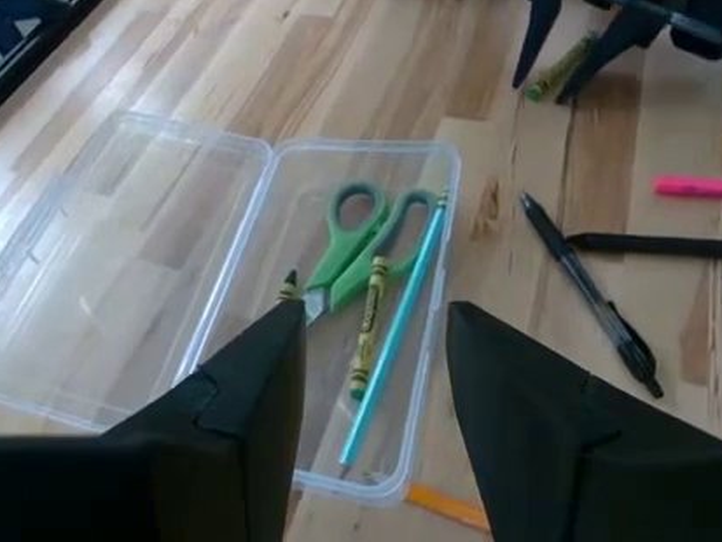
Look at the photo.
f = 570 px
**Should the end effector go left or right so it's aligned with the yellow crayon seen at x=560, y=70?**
Confirmed: right.

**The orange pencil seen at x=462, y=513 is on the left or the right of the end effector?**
From what I can see, right.

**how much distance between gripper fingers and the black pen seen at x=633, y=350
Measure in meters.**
Around 0.233 meters, I'd say.

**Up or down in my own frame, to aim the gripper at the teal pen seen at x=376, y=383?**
In the tool frame, the vertical direction toward the teal pen seen at x=376, y=383 is down.

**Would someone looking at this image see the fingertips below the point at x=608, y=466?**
No.

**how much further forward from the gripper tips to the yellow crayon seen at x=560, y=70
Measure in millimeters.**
Something like 344 millimeters.

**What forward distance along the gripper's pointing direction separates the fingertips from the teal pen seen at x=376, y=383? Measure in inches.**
Around 6.2 inches to go.

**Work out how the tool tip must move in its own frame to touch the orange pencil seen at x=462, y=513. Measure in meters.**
Go 0.050 meters right, 0.156 meters down and 0.104 meters forward.

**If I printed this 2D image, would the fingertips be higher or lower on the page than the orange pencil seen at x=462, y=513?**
The fingertips are higher in the 2D image.

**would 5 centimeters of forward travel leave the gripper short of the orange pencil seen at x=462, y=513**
yes

